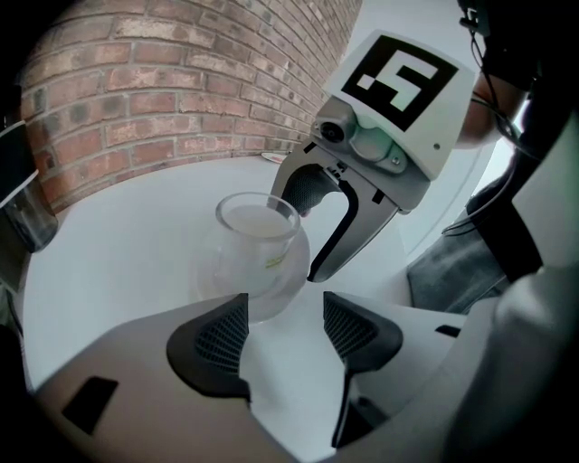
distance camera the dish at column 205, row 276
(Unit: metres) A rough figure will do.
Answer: Roughly 0.12 metres.
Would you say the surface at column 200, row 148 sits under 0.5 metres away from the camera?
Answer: Yep.
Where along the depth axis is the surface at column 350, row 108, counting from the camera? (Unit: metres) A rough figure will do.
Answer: Roughly 0.08 metres.
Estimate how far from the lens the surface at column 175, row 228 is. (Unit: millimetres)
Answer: Roughly 152 millimetres.
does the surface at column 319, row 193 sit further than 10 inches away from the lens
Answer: Nope.
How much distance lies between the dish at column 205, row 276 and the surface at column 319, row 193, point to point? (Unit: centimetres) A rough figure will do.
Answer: Roughly 15 centimetres.
